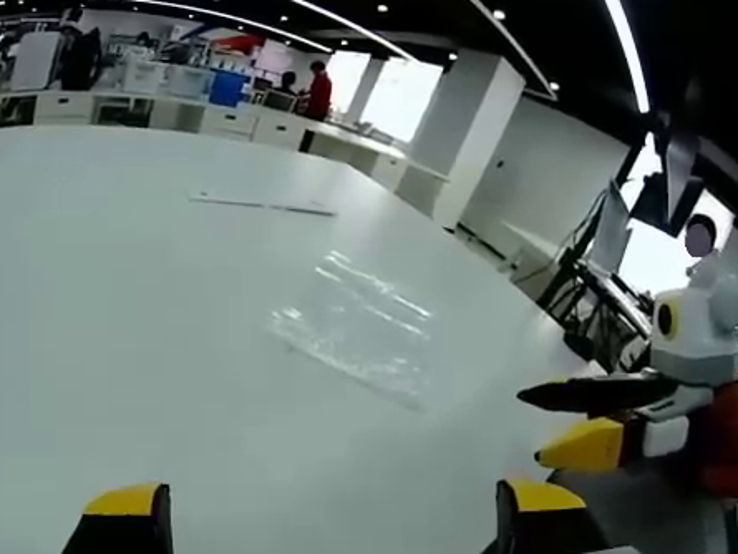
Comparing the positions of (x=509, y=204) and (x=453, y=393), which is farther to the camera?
(x=509, y=204)

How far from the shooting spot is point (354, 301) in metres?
0.428

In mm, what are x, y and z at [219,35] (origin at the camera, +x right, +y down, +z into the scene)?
(-2619, -4768, 5105)

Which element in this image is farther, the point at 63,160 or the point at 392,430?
the point at 63,160

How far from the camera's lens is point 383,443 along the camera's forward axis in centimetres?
25.5

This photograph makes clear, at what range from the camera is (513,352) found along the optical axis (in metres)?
0.514

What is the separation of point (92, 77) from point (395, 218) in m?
2.159

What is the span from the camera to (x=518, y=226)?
4.634 meters

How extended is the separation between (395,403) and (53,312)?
0.316 m

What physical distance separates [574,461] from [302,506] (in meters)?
0.163

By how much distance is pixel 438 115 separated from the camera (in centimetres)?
428.3

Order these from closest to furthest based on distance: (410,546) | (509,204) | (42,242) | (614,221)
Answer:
(410,546), (42,242), (614,221), (509,204)

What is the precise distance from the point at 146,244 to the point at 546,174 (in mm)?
5070

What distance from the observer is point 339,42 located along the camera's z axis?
617.2cm

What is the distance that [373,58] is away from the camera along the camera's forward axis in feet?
18.897

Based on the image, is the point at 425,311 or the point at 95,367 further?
the point at 425,311

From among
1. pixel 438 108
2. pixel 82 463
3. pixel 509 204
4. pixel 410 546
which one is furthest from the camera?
pixel 509 204

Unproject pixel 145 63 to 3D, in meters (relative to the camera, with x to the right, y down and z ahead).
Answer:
(-1.317, -1.410, 1.562)

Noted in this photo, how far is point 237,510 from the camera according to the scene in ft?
0.521

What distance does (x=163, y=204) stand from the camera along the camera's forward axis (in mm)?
444

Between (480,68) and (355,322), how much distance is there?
4.597 m

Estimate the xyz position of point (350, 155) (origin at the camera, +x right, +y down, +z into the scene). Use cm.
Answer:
(-16.5, -127.0, 349.5)

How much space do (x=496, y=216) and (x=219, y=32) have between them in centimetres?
600.8
